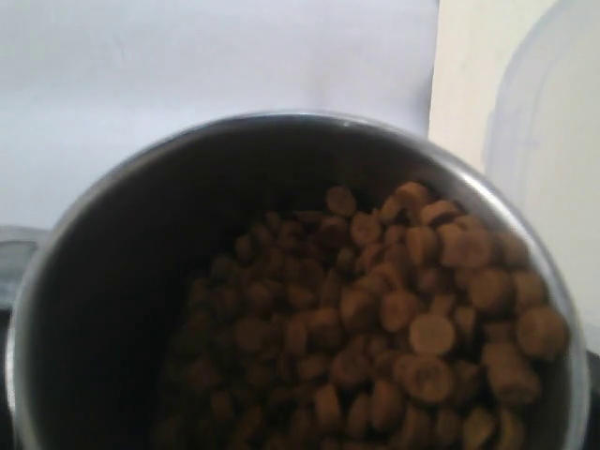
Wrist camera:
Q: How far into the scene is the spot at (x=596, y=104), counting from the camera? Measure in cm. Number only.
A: 28.6
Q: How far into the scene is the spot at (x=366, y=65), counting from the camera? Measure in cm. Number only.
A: 40.8
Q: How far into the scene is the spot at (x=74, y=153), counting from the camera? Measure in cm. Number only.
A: 33.6
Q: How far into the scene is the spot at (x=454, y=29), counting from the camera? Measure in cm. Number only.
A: 41.1
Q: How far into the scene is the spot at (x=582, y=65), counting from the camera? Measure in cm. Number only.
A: 29.3
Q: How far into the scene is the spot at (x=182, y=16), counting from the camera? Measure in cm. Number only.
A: 33.7
